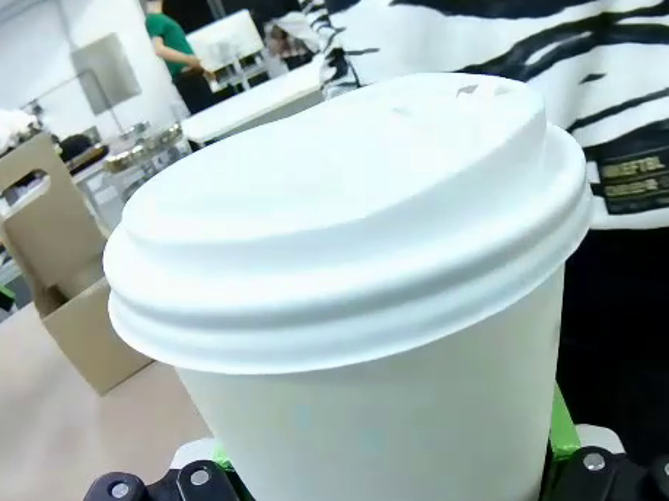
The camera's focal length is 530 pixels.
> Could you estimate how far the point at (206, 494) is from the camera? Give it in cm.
9
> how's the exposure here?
Bright, with washed-out whites.
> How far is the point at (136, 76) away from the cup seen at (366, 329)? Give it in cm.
632
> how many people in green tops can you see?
There's one, in the background at the top left.
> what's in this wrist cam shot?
A white lidded paper cup fills the view between the gripper's jaws, with a cardboard carrier on a table to the left and a person in a zebra-like black and white top behind.
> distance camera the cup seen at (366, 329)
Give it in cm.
6
